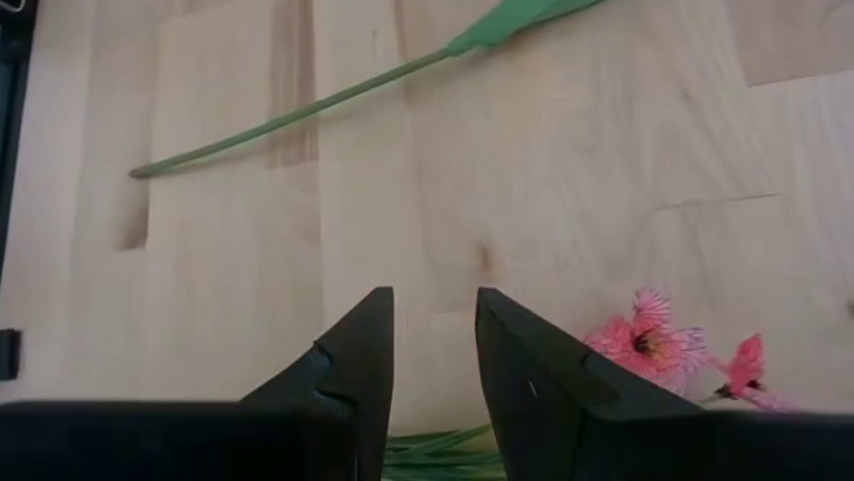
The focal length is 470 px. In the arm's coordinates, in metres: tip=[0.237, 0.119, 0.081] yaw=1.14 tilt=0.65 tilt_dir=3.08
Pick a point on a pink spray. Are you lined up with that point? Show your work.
Pink spray: pixel (654, 344)
Where the gripper would land, going straight down: (479, 318)
Error right in the image ≈ 0.059 m
Error up in the image ≈ -0.010 m
Image right, in the arm's axes = (cos(yaw), sin(yaw)) = (cos(1.14), sin(1.14)) = (0.418, 0.909)
Image up, in the arm's axes = (-sin(yaw), cos(yaw)) = (-0.909, 0.418)
Move = error right × image right + error up × image up = 0.059 × (0.418, 0.909) + (-0.010) × (-0.909, 0.418) = (0.034, 0.049) m
Goal = tip + move = (0.237, 0.119) + (0.034, 0.049) = (0.271, 0.168) m
Distance to move = √(0.034² + 0.049²) = 0.060 m
Lined up (within 0.02 m)? 0.060 ≥ 0.02, so no
